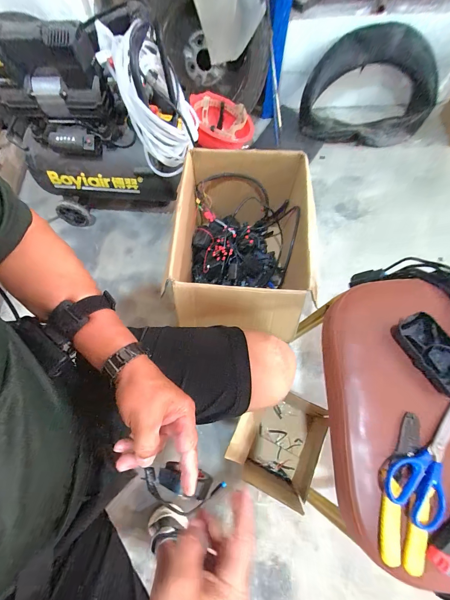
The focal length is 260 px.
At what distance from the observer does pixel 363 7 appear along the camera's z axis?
0.995m

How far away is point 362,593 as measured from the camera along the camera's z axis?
1.947 ft

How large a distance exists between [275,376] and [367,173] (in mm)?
1054

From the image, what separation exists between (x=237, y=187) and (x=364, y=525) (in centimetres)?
82.1

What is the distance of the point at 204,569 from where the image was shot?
22.8 centimetres

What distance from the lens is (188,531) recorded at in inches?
9.90

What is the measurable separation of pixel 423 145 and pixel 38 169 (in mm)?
1353

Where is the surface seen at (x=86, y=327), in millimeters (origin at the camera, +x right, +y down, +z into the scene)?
(-157, 32, 289)

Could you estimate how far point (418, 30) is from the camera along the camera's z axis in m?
0.972

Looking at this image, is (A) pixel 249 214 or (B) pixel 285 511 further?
(A) pixel 249 214

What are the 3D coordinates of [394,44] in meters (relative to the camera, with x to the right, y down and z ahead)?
(0.561, -0.851, 0.964)

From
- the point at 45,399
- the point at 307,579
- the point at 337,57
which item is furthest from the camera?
the point at 337,57

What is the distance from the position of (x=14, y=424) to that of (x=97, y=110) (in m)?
0.764

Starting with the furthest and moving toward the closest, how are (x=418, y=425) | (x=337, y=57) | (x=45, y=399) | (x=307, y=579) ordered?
1. (x=337, y=57)
2. (x=307, y=579)
3. (x=418, y=425)
4. (x=45, y=399)

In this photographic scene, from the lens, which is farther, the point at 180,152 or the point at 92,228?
the point at 92,228

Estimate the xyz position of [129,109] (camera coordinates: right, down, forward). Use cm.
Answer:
(-22.9, -44.6, 64.5)

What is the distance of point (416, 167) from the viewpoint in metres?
1.022

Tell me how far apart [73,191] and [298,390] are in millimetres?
935

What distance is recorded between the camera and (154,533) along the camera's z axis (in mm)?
562

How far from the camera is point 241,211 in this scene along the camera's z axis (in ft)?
2.669

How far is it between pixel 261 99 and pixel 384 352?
107.3 cm

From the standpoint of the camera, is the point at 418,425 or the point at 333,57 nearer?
the point at 418,425

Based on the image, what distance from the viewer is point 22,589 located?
252 millimetres
